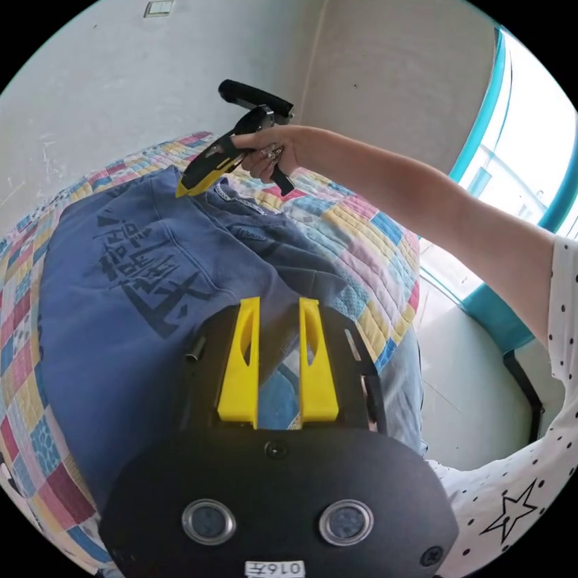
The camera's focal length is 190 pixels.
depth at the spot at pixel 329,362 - 7.8 cm
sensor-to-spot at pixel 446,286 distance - 135.1 cm
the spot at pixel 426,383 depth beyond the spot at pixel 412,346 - 51.2 cm
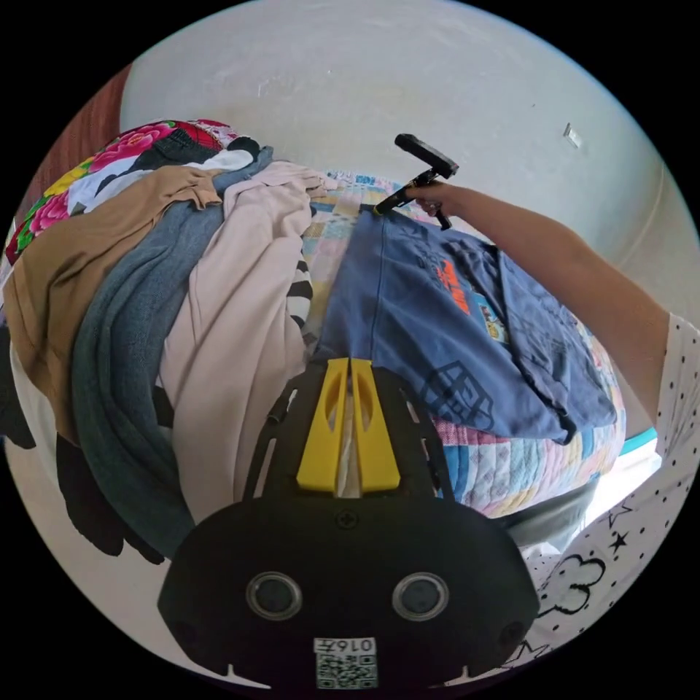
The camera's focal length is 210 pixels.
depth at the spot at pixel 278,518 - 4.4 cm
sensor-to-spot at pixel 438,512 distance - 4.5 cm
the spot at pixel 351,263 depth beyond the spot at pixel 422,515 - 28.9 cm
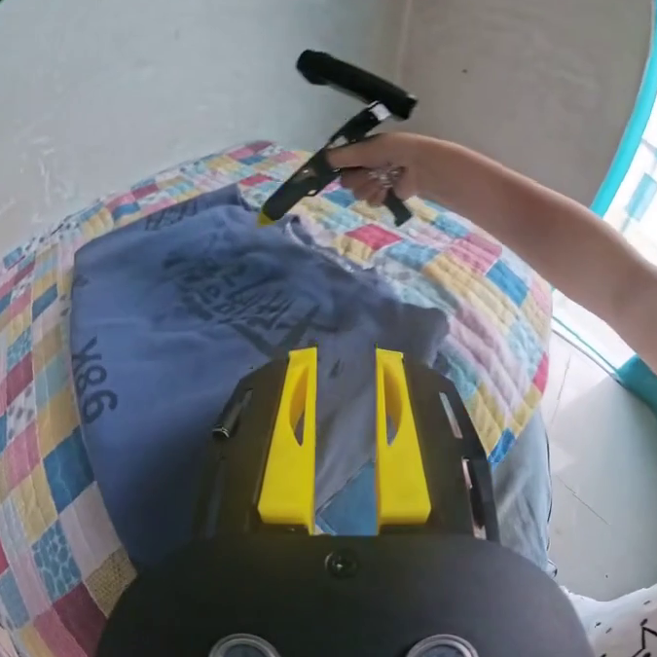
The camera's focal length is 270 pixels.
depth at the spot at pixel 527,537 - 23.6 cm
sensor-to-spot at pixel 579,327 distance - 122.2 cm
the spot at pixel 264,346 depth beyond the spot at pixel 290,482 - 20.7 cm
